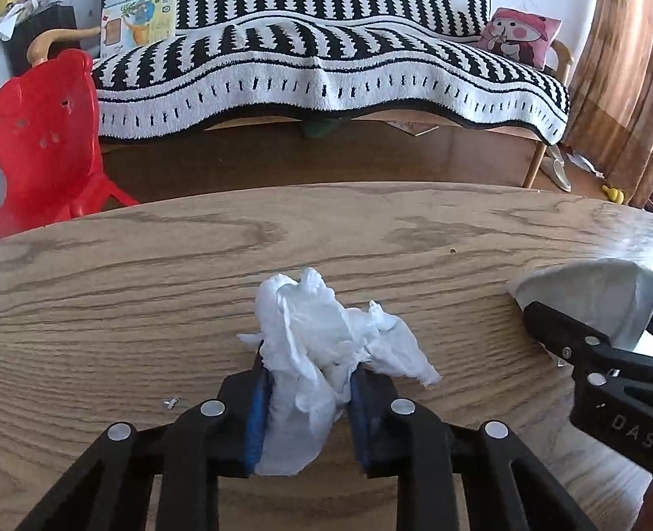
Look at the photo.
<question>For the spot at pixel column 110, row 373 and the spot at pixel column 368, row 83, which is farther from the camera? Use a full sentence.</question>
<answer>In this photo, of the spot at pixel column 110, row 373 and the spot at pixel column 368, row 83, the more distant one is the spot at pixel column 368, row 83.</answer>
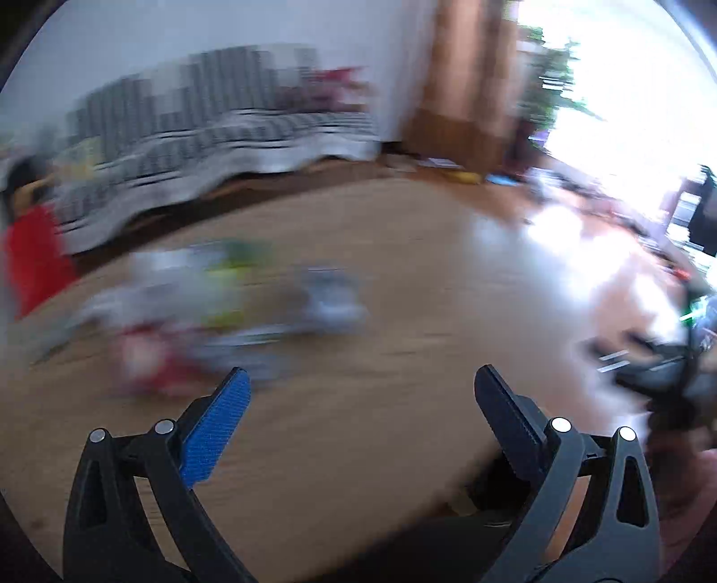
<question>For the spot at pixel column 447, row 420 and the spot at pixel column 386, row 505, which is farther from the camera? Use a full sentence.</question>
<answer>In this photo, of the spot at pixel column 447, row 420 and the spot at pixel column 386, row 505, the more distant one is the spot at pixel column 447, row 420.</answer>
